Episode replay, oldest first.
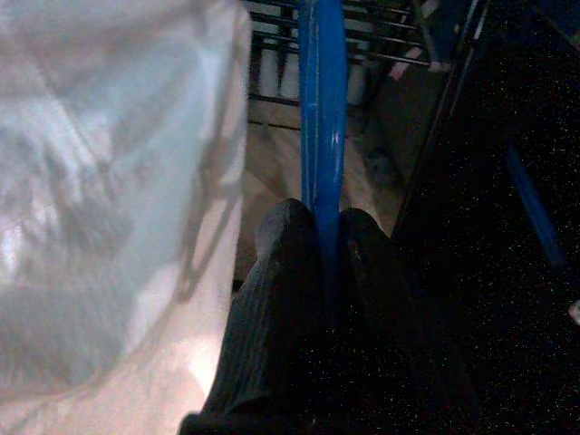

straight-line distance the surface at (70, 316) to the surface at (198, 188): 4 inches
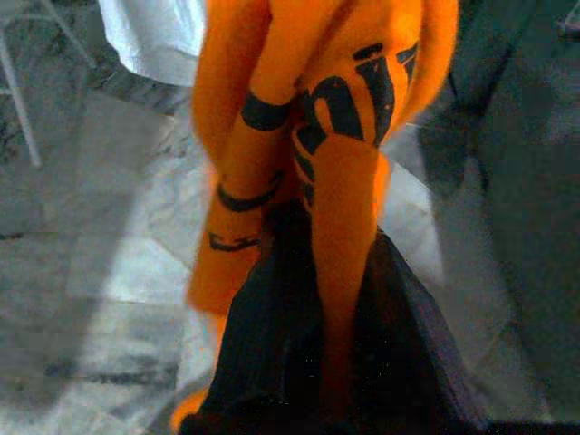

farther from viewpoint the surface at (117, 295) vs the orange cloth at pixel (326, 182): The surface at (117, 295)
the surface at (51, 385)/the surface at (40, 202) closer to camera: The surface at (51, 385)
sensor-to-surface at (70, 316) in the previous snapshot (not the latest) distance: 9 inches
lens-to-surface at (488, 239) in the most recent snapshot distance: 32 inches
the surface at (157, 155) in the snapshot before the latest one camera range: 8 inches
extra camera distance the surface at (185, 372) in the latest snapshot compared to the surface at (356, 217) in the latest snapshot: 25 inches
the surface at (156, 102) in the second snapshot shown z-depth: 42 inches
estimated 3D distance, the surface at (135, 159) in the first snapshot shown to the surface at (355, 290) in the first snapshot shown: 7 inches
